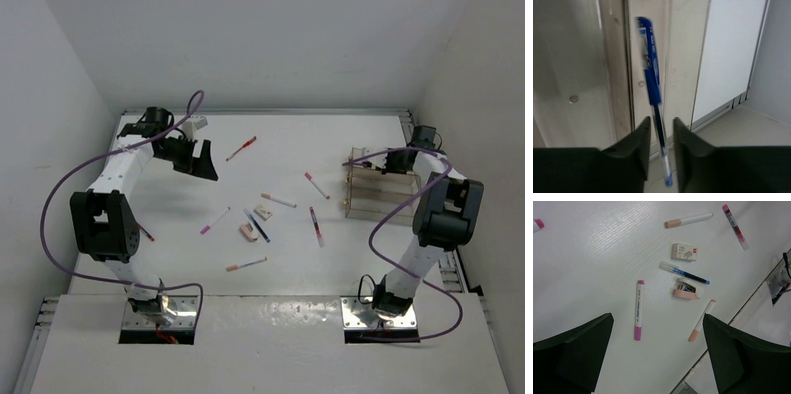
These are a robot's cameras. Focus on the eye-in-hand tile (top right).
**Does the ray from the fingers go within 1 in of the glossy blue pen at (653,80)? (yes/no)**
No.

